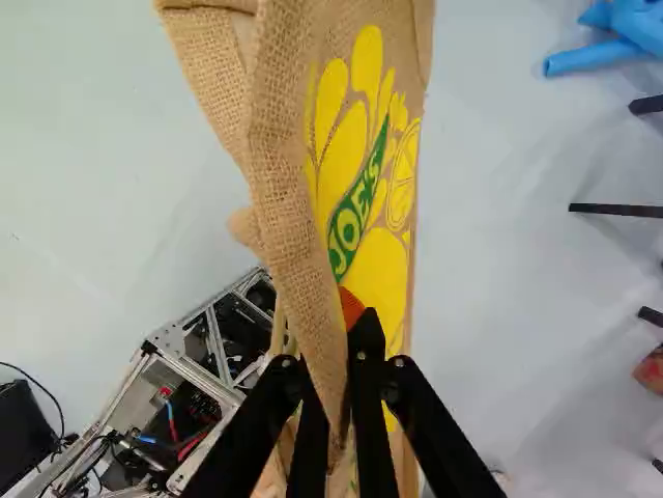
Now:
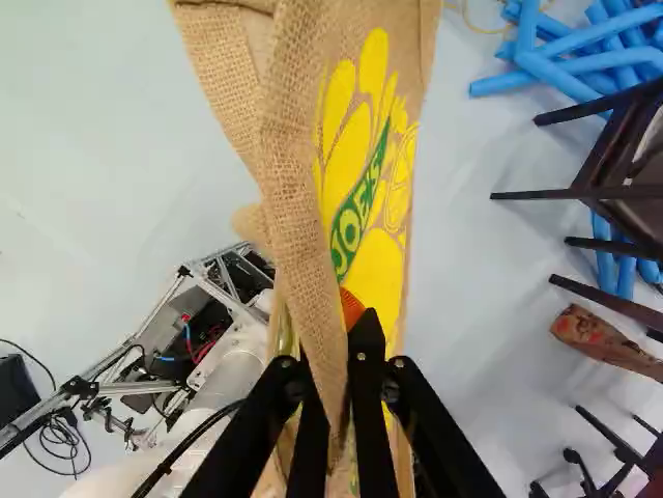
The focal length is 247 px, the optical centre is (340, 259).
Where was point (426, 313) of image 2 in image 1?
[475, 354]
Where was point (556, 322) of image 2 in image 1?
[642, 365]
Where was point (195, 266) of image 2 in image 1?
[167, 337]
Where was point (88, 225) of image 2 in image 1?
[82, 246]
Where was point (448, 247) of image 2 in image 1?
[507, 273]
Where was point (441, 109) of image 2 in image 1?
[505, 94]
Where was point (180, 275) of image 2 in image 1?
[145, 353]
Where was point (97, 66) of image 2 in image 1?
[83, 64]
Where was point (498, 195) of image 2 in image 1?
[578, 206]
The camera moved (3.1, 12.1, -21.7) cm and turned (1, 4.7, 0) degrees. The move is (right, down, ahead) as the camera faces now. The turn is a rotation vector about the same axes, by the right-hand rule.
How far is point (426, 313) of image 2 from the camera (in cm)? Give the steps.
In image 1: (475, 354)
Lens distortion: small
Corrected for the turn = (475, 354) rotated by (-1, -4.7, 0) degrees = (451, 355)
Shift in y = 355 − 313 = 42 px
Pixels from centre = 355 − 259 = 96 px
Depth = (focal length × move down − pixels from centre × move ahead) ÷ shift = (247 × 12.1 − 96 × (-21.7)) ÷ 42 = (2988.7 − (-2083.2)) ÷ 42 = 5071.9 ÷ 42 = 120.8 cm
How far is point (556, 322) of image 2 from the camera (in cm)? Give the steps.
In image 1: (642, 365)
Lens distortion: too large to triangulate
Depth ≈ 124.1 cm
